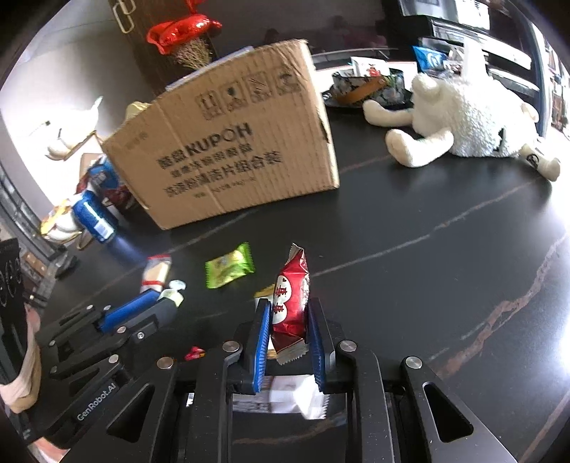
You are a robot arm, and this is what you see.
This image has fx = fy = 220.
Input: Now find how far point (x=340, y=149) is from point (x=265, y=108). Report lengths in inches. Round it.
Output: 6 inches or so.
Input: please estimate depth for point (x=176, y=347)
Report lengths in inches. Round it.
Output: 6 inches or so.
Input: Is it point (x=322, y=374) or point (x=313, y=119) that's farther from the camera?
Output: It would be point (x=313, y=119).
Input: Tell me the distance between point (x=176, y=347) and point (x=322, y=374). Report lengths in inches. Round it.
Output: roughly 6 inches
Input: Point (x=340, y=149) and point (x=289, y=127): which one is nearer to the camera?
Output: That's point (x=289, y=127).
Input: What's the range from the camera to point (x=265, y=108)? Report lengths in inches. Round it.
Output: Looks like 6 inches.
Input: i need the depth for point (x=121, y=147)
Report lengths in inches. Round it.
Output: Around 6 inches.
